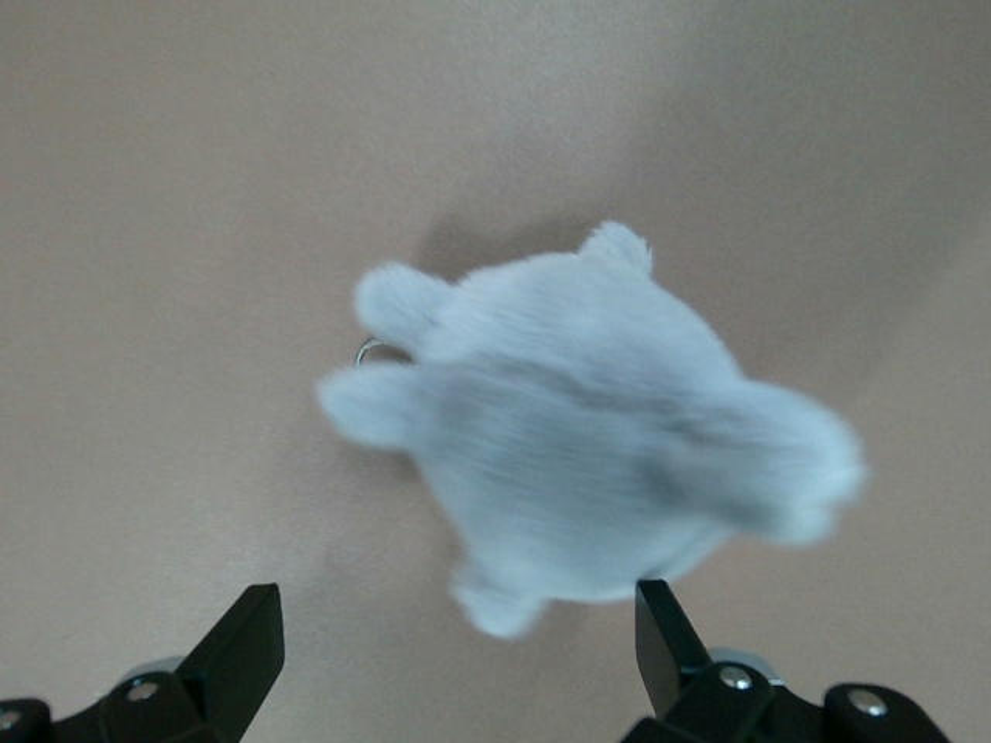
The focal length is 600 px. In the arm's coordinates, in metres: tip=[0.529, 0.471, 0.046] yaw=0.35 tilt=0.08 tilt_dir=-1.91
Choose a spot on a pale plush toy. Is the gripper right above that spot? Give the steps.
Pale plush toy: at (593, 441)
Where the gripper would land: (465, 560)
Error right in the image ≈ 0.036 m
Error up in the image ≈ 0.041 m
Image right, in the arm's axes = (cos(yaw), sin(yaw)) = (cos(0.35), sin(0.35)) = (0.939, 0.343)
Image up, in the arm's axes = (-sin(yaw), cos(yaw)) = (-0.343, 0.939)
Move = error right × image right + error up × image up = 0.036 × (0.939, 0.343) + 0.041 × (-0.343, 0.939) = (0.020, 0.051) m
Goal = tip + move = (0.529, 0.471) + (0.020, 0.051) = (0.549, 0.522) m
Distance to move = √(0.020² + 0.051²) = 0.055 m
Lined up (within 0.02 m)? 0.055 ≥ 0.02, so no
